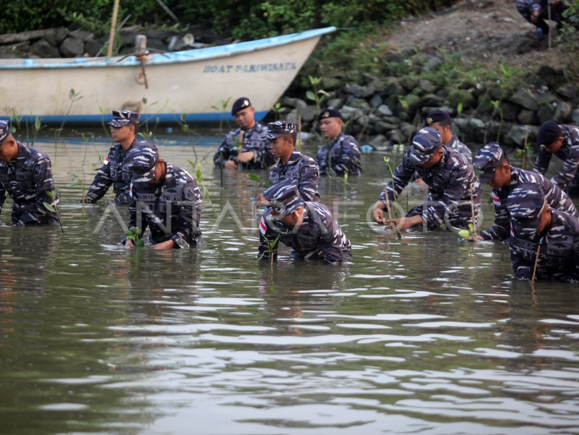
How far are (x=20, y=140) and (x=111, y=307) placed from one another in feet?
70.5

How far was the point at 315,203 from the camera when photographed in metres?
14.8

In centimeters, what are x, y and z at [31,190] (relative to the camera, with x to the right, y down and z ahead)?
(-274, -28, 1887)

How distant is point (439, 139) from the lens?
1841 centimetres

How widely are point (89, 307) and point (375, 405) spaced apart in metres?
3.78

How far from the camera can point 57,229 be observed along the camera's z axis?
1870 centimetres

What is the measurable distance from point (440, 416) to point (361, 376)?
1.10 metres

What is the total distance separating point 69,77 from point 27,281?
79.3ft

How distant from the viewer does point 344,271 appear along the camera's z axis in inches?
592

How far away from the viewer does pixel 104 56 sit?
136 ft

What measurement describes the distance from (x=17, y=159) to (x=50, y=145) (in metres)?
15.8

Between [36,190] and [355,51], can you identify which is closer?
[36,190]

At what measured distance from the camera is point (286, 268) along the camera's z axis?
593 inches

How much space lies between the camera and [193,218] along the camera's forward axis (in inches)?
648

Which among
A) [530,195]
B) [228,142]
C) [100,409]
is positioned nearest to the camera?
[100,409]

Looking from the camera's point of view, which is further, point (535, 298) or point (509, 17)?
point (509, 17)

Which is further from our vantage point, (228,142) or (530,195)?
(228,142)

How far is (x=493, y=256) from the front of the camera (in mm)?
16799

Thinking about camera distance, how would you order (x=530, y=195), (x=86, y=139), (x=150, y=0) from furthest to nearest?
(x=150, y=0)
(x=86, y=139)
(x=530, y=195)

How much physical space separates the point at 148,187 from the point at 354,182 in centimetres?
1096

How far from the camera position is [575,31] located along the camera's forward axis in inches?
1435

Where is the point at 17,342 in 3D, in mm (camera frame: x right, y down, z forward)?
(-1556, 714, 10178)

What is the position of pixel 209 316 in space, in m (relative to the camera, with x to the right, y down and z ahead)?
(-0.53, 0.65, 11.75)
